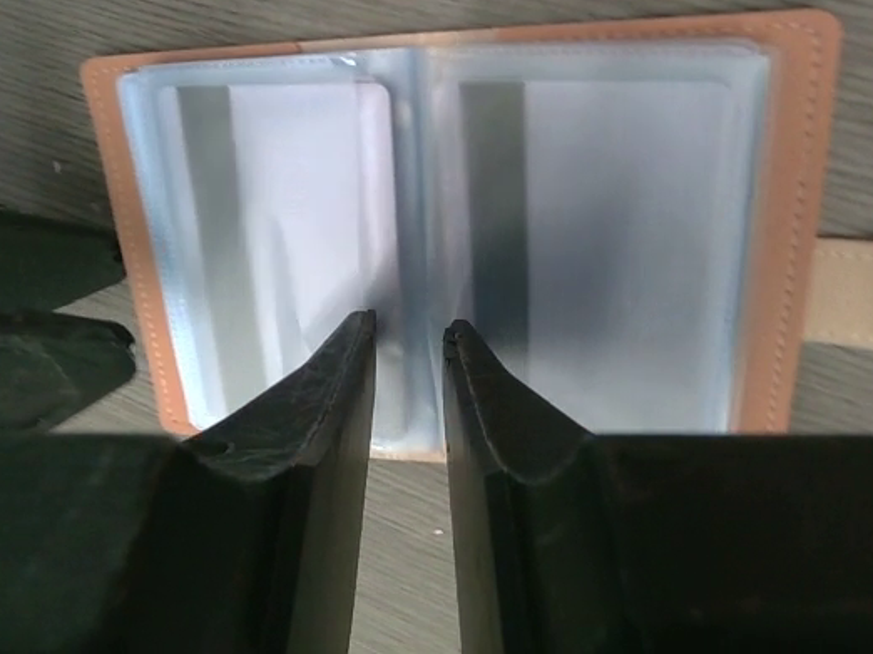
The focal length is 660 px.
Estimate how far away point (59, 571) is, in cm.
3.0
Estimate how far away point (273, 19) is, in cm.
14.3
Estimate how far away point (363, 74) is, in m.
0.138
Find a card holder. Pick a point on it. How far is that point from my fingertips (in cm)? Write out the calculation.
Where the fingertips would meet: at (406, 331), depth ≈ 14.9 cm
Card holder: at (592, 193), depth ≈ 13.2 cm
Forward = object depth - fingertip depth = 13.2 - 14.9 = -1.7 cm
Right of the fingertips ≈ 3.8 cm
Down from the fingertips ≈ -3.0 cm
Straight-line distance = √(forward² + right² + down²) = √((-1.7)² + 3.8² + (-3.0)²) = 5.1 cm
